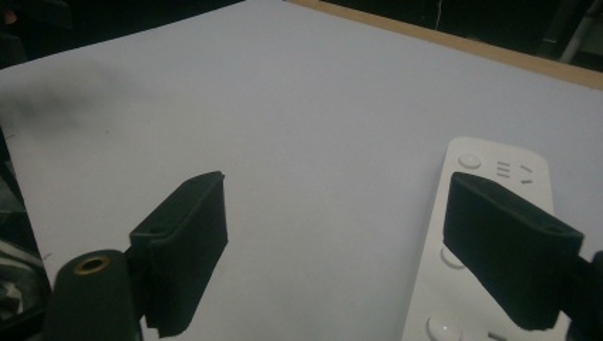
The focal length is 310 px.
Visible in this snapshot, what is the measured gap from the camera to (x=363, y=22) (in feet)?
1.672

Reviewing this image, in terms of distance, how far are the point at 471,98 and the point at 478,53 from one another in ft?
0.400

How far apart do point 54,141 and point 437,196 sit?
1.177 feet

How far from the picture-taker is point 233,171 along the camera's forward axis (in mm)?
266

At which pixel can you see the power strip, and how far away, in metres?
(441, 291), 0.151 metres

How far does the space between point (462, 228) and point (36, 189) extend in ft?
1.058

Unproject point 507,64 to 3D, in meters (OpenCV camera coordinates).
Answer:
(0.256, -0.133, 0.380)

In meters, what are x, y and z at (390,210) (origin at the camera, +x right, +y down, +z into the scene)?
(0.066, 0.029, 0.226)

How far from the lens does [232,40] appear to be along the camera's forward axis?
485 millimetres

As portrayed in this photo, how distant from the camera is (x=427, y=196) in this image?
23.3 centimetres

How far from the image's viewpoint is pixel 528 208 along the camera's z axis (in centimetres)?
7.2

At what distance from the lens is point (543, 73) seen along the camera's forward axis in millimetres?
389

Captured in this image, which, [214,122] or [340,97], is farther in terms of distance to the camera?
[340,97]

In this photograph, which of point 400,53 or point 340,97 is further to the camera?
point 400,53

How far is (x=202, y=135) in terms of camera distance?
0.305 metres

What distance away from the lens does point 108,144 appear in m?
0.304

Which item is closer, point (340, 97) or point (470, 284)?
point (470, 284)

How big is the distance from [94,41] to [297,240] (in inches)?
21.75
